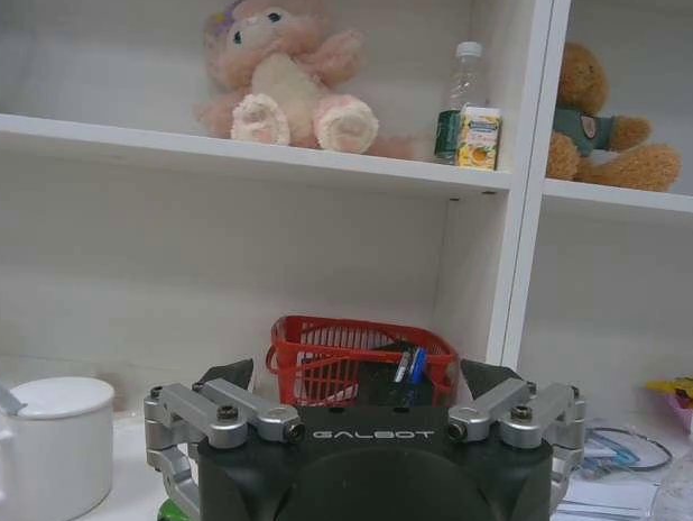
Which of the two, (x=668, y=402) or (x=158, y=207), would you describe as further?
(x=668, y=402)

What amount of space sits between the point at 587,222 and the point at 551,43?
1.204ft

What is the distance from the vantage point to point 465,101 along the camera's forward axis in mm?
575

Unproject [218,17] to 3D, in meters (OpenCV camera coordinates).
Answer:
(-0.191, -0.362, 0.649)

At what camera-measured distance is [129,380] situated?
2.173 feet

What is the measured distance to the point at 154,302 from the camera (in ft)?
2.330

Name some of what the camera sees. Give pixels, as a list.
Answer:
- basket (342, 346)

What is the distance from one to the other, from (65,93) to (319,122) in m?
0.446

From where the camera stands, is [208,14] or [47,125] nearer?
[47,125]

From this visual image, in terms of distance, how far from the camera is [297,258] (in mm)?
720

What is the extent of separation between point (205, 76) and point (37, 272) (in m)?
0.417

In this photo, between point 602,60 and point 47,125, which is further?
point 602,60

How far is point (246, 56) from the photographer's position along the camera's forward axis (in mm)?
601

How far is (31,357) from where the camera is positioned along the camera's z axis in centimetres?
70.3

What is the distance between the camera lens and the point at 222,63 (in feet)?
2.054

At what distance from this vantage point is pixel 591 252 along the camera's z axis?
2.465 feet

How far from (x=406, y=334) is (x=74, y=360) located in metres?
0.551

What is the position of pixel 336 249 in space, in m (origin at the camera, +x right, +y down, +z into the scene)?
(-0.016, -0.017, 0.722)
